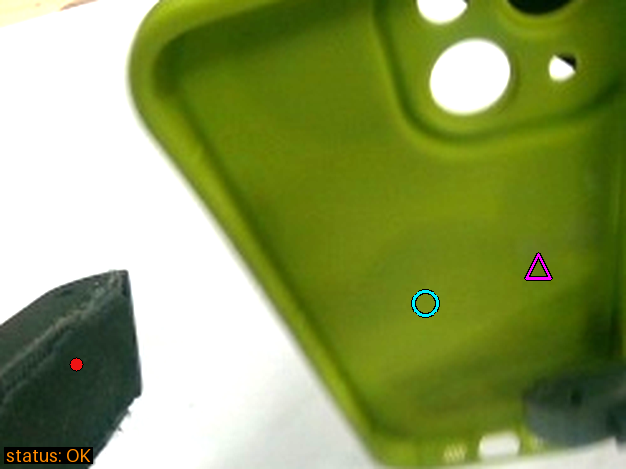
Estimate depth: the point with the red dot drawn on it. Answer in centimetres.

7.3 centimetres

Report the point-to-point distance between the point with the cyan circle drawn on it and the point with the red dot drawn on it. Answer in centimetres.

7.6 centimetres

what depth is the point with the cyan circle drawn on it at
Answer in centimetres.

12.4 centimetres

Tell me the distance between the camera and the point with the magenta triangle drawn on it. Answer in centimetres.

11.6 centimetres

